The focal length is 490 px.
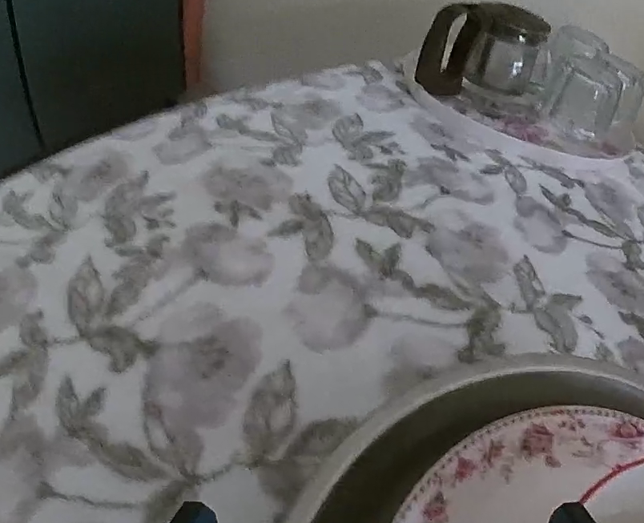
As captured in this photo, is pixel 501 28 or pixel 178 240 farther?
pixel 501 28

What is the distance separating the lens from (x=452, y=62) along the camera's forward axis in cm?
47.3

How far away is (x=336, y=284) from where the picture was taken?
29.5 centimetres

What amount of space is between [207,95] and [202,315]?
1.283 m

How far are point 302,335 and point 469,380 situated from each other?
0.107m

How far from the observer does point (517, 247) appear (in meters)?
0.334

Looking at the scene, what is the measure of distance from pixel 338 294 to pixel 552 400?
14.2 cm

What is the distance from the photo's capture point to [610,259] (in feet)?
1.118

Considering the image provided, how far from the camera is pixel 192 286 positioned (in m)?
0.288

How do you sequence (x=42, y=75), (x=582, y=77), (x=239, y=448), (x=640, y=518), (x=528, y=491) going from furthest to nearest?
1. (x=42, y=75)
2. (x=582, y=77)
3. (x=239, y=448)
4. (x=528, y=491)
5. (x=640, y=518)

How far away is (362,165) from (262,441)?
242mm

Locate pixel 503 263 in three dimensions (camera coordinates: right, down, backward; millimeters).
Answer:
(123, -2, -321)

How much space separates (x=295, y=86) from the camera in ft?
1.625

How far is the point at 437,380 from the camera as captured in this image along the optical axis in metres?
0.185

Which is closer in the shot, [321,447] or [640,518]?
[640,518]

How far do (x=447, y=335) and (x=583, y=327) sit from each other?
0.317ft

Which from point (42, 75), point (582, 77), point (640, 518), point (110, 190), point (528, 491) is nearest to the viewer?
point (640, 518)

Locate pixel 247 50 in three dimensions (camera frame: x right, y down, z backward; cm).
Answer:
(-20.5, -56.5, -121.2)

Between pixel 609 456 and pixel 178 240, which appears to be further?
pixel 178 240

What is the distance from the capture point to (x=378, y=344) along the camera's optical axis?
0.264m

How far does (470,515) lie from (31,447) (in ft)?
0.702

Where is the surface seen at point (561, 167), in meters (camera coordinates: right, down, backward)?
(0.225, -0.101, -0.434)

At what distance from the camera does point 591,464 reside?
17.4 cm
